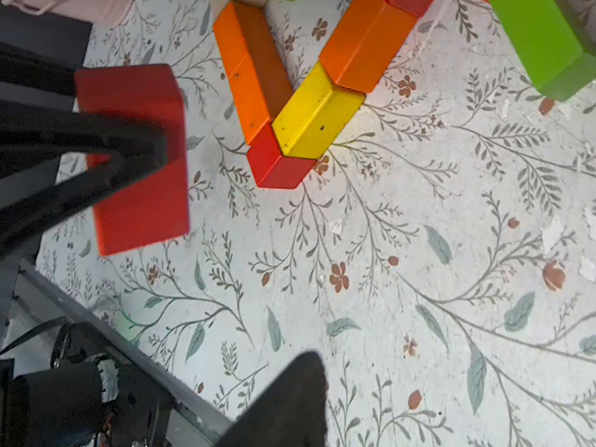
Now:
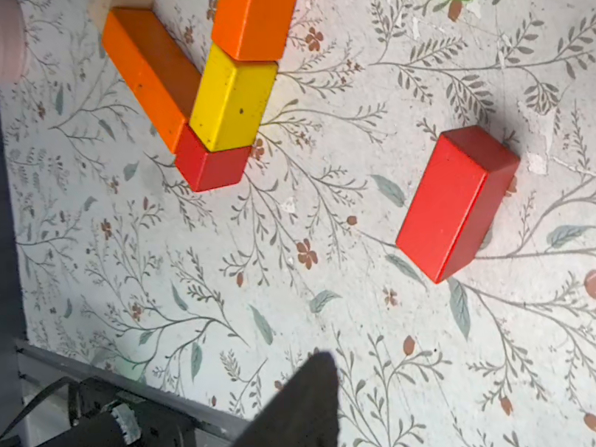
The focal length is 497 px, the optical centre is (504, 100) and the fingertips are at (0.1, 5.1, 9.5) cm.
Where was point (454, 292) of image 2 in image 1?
[475, 363]
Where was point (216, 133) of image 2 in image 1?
[295, 140]
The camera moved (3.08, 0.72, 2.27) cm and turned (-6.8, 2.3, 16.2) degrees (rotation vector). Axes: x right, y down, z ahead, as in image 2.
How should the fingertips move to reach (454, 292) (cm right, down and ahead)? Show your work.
Same point in image 1: (475, 363)
Lens distortion: small, but non-square pixels can throw off triangulation
Depth by eye ≈ 24.9 cm
Right of the camera ≈ -2.5 cm
Down from the camera ≈ 9.0 cm
From the fingertips = (right, down, depth) - fingertips = (-2.5, 9.0, 24.9) - (0.1, 5.1, 9.5) = (-2.6, 3.9, 15.4) cm
Between the fingers? no
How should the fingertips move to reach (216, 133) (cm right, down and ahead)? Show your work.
Same point in image 1: (295, 140)
Lens distortion: small
With the camera's turn undone = (295, 140) rotated by (6.8, -2.3, -16.2) degrees = (285, 142)
Parallax in x = 285 - 216 = 69 px
Pixels from centre = 285 - 504 = -219 px
Depth = (focal length × move right - pixels from centre × move ahead) / parallax = (497 × 3.08 - (-219) × 2.27) / 69 = (1530.76 - (-497.13)) / 69 = 2027.89 / 69 = 29.4 cm
Right of the camera ≈ -17.0 cm
Down from the camera ≈ 1.8 cm
From the fingertips = (right, down, depth) - fingertips = (-17.0, 1.8, 29.4) - (0.1, 5.1, 9.5) = (-17.1, -3.3, 19.9) cm
Between the fingers? no
